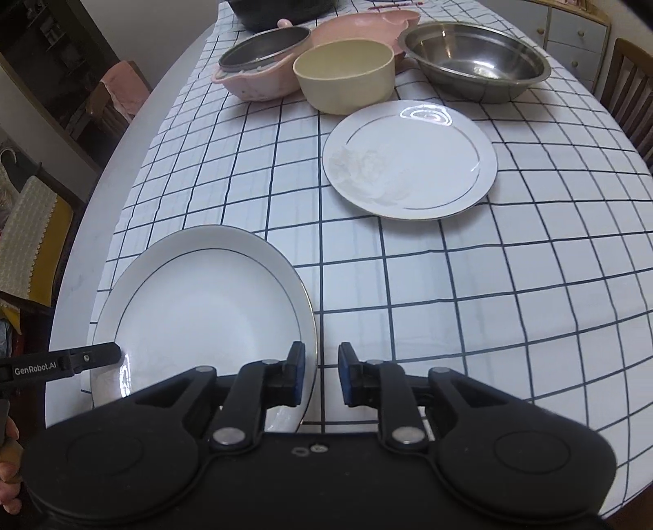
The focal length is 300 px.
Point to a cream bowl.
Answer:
[344,77]

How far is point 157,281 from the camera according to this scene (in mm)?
213

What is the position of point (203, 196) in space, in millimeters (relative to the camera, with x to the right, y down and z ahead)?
(-124, -84, 293)

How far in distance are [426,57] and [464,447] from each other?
1.359 feet

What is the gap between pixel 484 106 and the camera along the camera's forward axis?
266 mm

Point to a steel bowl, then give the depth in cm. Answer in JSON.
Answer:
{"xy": [474, 60], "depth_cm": 29.8}

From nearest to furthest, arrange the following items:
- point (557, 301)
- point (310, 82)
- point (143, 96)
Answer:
1. point (557, 301)
2. point (310, 82)
3. point (143, 96)

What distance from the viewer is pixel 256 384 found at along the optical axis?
3.16 inches

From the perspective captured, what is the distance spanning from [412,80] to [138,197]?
0.370 m

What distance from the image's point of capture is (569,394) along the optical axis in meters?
0.145

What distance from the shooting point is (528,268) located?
0.189m

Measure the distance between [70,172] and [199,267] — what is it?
2.159m

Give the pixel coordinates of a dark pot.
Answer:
[281, 12]

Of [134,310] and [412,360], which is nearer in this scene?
[412,360]

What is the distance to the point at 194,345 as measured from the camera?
196mm

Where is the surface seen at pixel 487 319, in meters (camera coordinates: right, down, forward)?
(0.113, 0.028, 0.183)

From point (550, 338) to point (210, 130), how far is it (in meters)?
0.429

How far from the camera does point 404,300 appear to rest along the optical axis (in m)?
0.203

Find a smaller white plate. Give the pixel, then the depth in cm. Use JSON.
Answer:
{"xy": [412, 163], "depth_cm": 24.6}

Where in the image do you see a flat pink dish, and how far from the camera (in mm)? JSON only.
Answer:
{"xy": [358, 28], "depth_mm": 389}

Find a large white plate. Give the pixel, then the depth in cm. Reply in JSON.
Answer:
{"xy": [204, 310], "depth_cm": 20.3}

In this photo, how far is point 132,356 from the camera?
0.650ft
